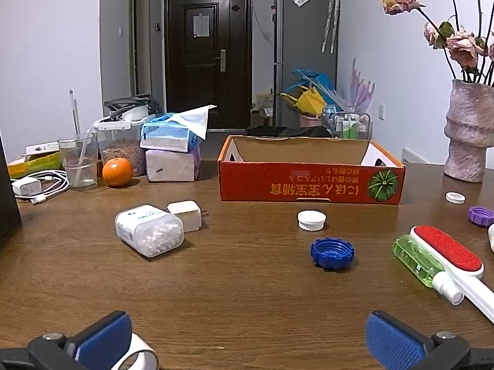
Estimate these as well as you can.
With left and right reversed by mistake, which of the white tape roll or the blue cap at (332, 253) would be picked as 'the one on the left'?

The blue cap

In pixel coordinates, is x of the blue cap at (332, 253) minus x of the white tape roll positive or negative?

Positive

If the white tape roll were picked up and set down right beside the blue cap at (332, 253), would it have moved mostly away from the camera or toward the camera?

Away from the camera

A caption banner slides in from one edge of the photo. From which edge, bottom or top, must it come to cover the blue cap at (332, 253) before the white tape roll?

Top

